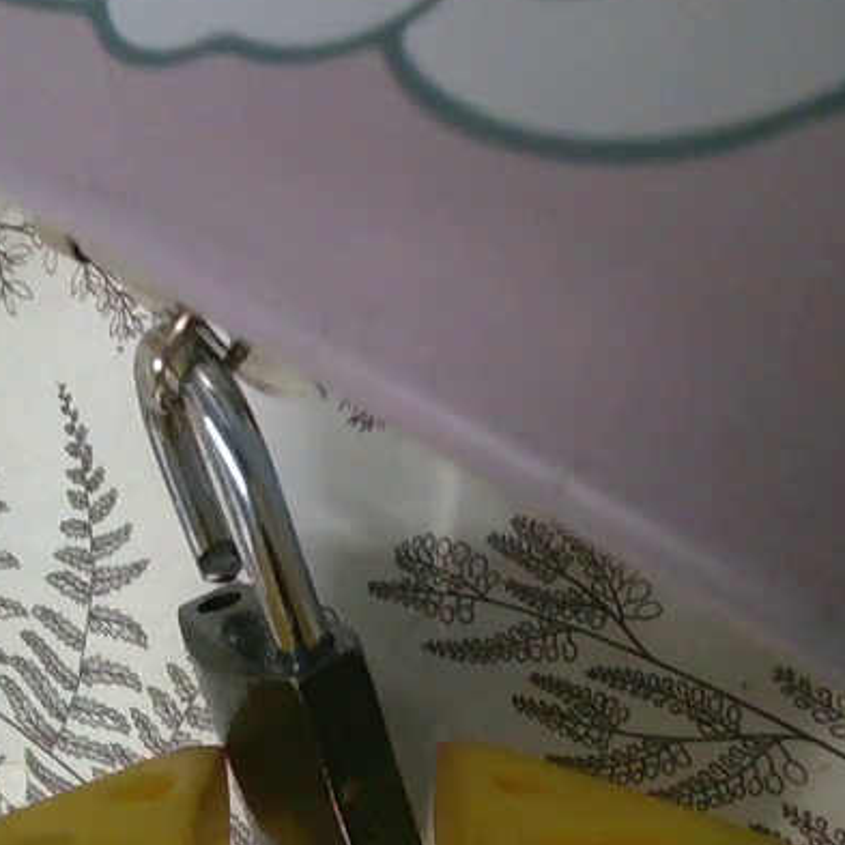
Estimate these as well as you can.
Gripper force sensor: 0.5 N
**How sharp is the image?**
Slightly soft and grainy

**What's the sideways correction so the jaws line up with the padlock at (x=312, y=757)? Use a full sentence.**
The left/right gap between the gripper fingers and the padlock at (x=312, y=757) measures 0.2 cm left.

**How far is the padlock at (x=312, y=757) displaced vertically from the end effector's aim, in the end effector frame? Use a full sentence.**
In the wrist camera image, the vertical offset of the padlock at (x=312, y=757) from the gripper's pointing line is 1.1 cm up.

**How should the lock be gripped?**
Hold it gently by its body and avoid yanking on whatever its shackle is hooked through.

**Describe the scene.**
An open metal padlock hangs by its shiny shackle at the edge of a pinkish-purple panel with pale, green-outlined shapes. Behind it is a light surface printed with dark fern and leaf drawings. Two yellow gripper fingers show at the bottom of the view.

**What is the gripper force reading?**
0.5 N

